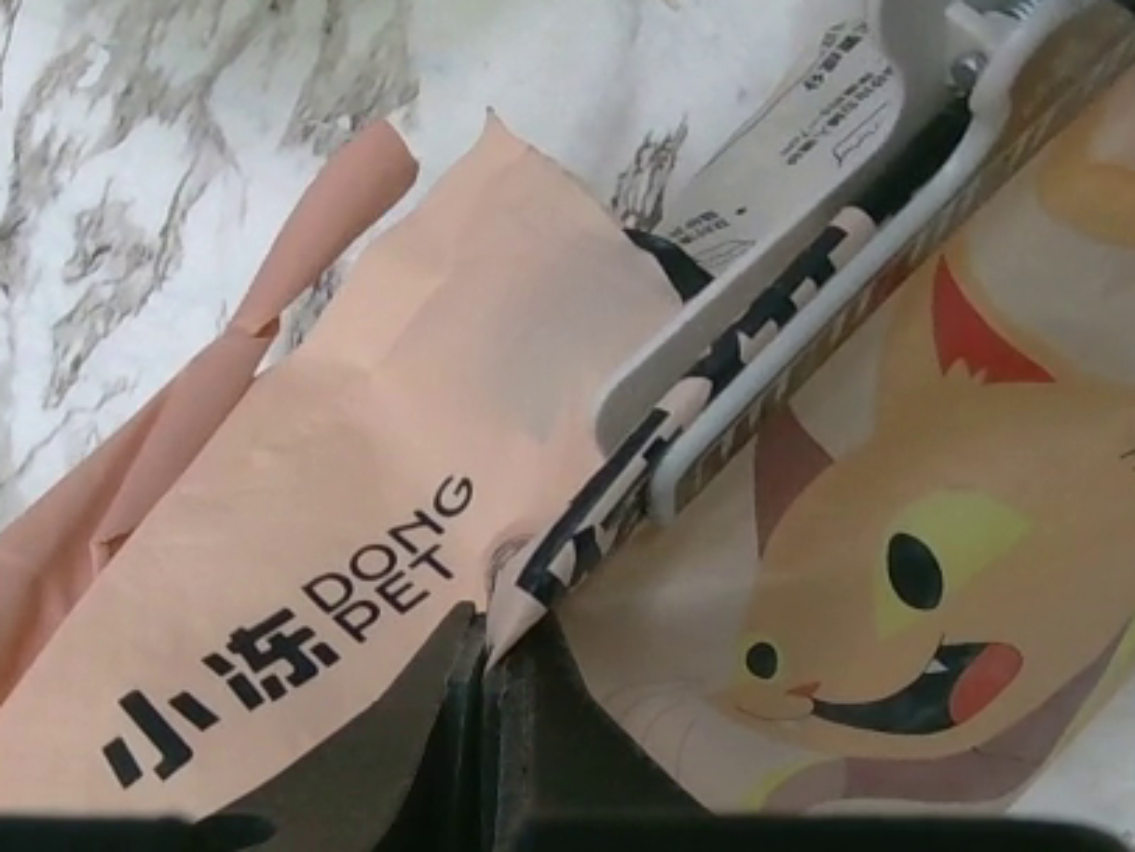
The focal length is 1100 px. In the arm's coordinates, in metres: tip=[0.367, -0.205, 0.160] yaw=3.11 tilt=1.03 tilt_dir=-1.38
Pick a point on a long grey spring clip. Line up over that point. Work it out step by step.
Long grey spring clip: at (786, 364)
Spot straight below the gripper: (712, 624)
Offset right in the picture ≈ 0.042 m
Offset up in the picture ≈ 0.030 m
Picture right, in the arm's axes = (cos(yaw), sin(yaw)) = (cos(3.11), sin(3.11)) = (-1.000, 0.032)
Picture up, in the arm's axes = (-sin(yaw), cos(yaw)) = (-0.032, -1.000)
Move = offset right × picture right + offset up × picture up = 0.042 × (-1.000, 0.032) + 0.030 × (-0.032, -1.000) = (-0.043, -0.029) m
Target = tip + move = (0.367, -0.205) + (-0.043, -0.029) = (0.324, -0.234) m
Length of the move = √((-0.043)² + (-0.029)²) = 0.052 m
Lined up before moving (within 0.02 m)? 0.052 ≥ 0.02, so no
